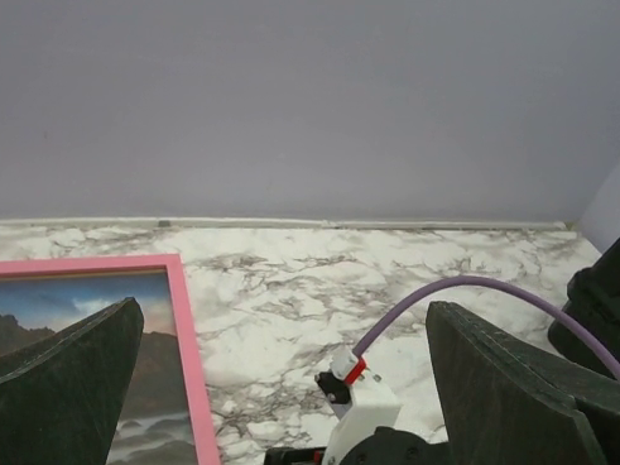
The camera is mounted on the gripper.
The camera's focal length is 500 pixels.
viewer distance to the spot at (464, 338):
11.5 cm.
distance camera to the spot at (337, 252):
77.6 cm.
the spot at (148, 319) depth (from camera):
58.1 cm.
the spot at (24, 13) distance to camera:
53.2 cm.
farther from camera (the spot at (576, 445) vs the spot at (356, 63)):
The spot at (356, 63).
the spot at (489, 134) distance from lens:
81.6 cm.
